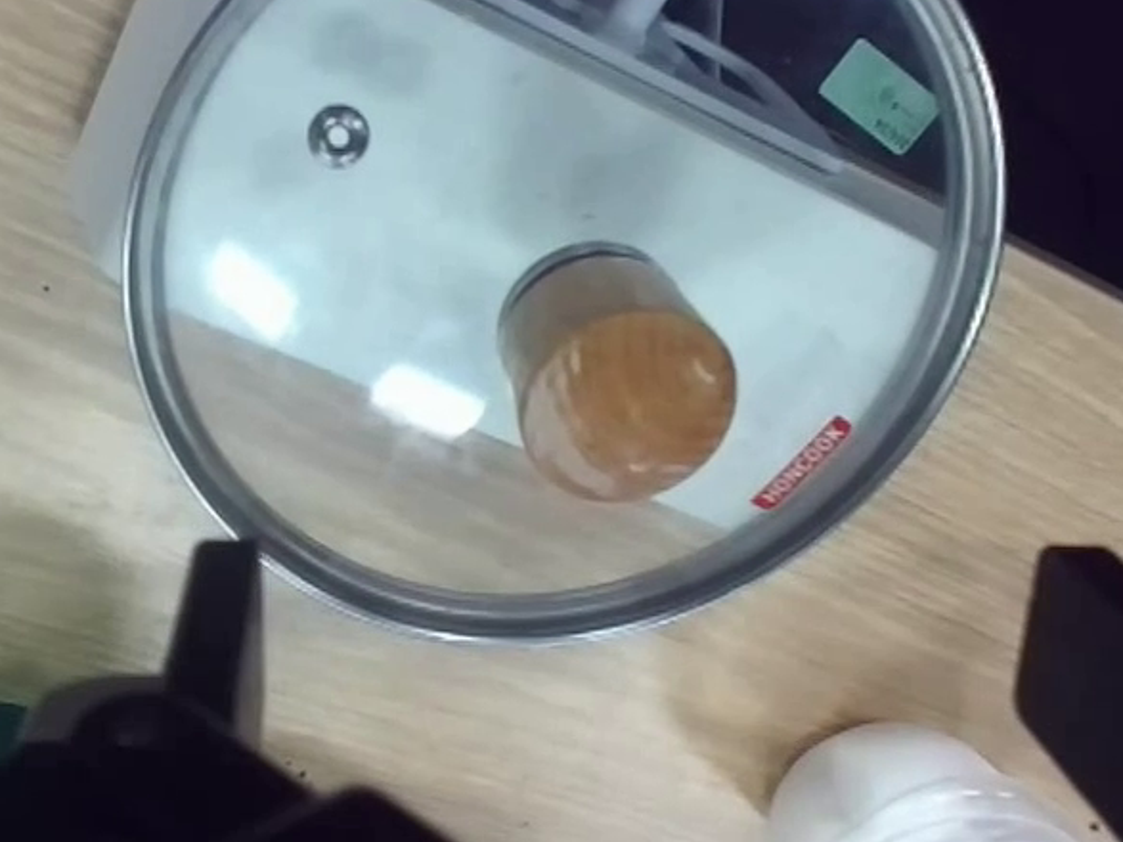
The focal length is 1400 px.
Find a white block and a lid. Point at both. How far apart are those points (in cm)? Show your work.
White block: at (173, 33), depth ≈ 27.4 cm
Lid: at (412, 245), depth ≈ 28.2 cm
Difference across the image ≈ 6.2 cm
Depth difference = 28.2 - 27.4 = 0.8 cm
Total distance = sqrt(difference across the image^2 + depth difference^2) = sqrt(6.2^2 + 0.8^2) = 6.3 cm
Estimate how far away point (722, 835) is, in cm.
45.8
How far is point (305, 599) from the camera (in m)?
0.397
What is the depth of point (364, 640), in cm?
40.6
